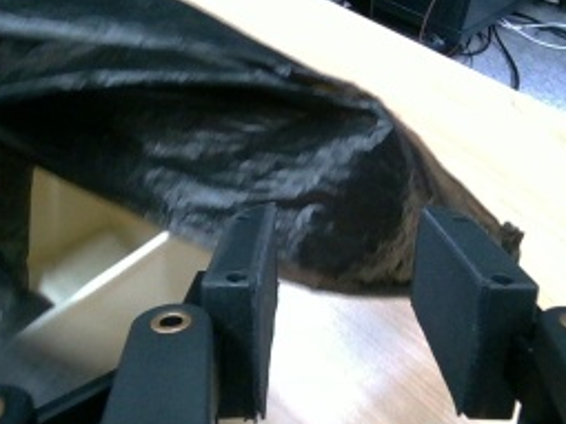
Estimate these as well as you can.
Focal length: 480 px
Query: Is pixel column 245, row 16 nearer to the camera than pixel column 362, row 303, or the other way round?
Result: pixel column 362, row 303
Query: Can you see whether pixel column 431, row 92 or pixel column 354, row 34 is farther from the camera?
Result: pixel column 354, row 34
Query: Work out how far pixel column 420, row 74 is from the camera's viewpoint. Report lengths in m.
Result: 0.453 meters
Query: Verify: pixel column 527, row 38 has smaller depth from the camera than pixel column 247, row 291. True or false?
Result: false
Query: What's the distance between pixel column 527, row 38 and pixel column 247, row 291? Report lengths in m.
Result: 2.015 meters
